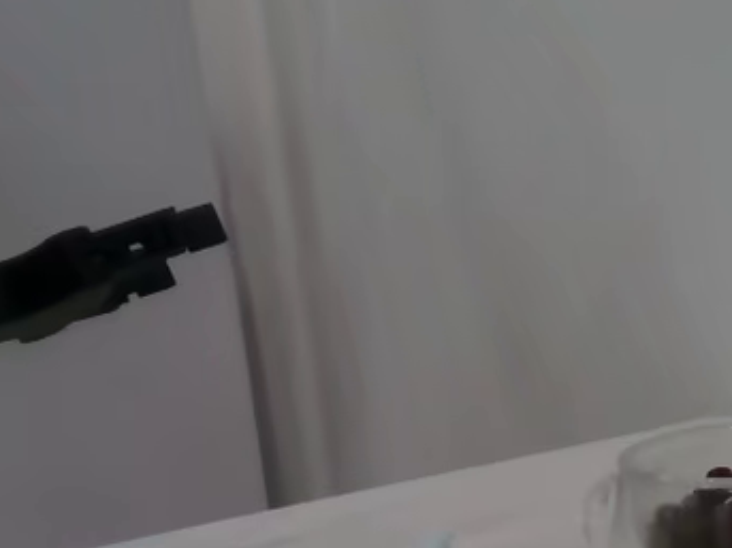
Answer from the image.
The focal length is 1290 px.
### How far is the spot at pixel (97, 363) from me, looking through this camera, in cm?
144 centimetres

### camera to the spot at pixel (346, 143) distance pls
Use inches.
51 inches

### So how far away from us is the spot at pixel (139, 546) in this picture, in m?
0.68 metres

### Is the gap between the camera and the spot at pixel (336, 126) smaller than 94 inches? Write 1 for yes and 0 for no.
1

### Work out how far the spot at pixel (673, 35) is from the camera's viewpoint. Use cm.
80 centimetres

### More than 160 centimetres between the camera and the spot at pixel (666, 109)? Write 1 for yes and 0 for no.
0

